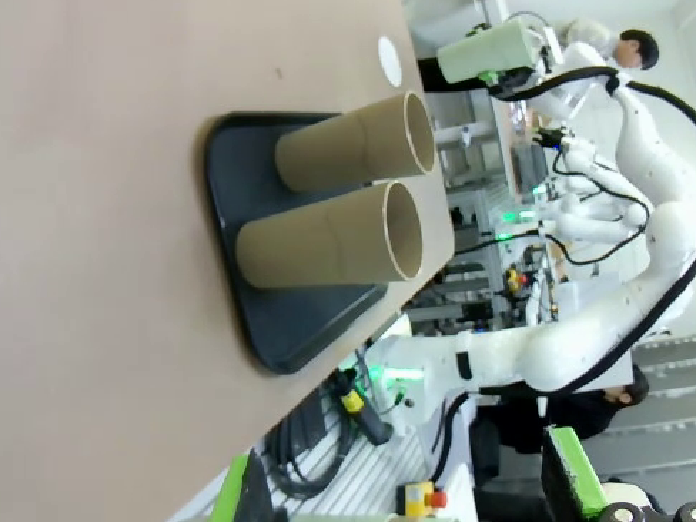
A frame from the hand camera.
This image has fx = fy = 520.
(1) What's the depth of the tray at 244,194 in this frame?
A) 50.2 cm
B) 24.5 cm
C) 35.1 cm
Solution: A)
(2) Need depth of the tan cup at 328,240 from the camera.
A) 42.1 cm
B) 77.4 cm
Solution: A)
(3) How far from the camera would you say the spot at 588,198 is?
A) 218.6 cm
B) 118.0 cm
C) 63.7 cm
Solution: A)
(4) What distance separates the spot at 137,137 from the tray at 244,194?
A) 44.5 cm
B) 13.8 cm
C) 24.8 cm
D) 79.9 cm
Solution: B)
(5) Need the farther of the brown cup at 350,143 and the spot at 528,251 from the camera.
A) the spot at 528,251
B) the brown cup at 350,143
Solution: A)
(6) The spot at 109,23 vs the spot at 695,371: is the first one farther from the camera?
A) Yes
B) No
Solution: B)
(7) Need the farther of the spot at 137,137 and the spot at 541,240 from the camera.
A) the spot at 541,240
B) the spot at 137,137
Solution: A)
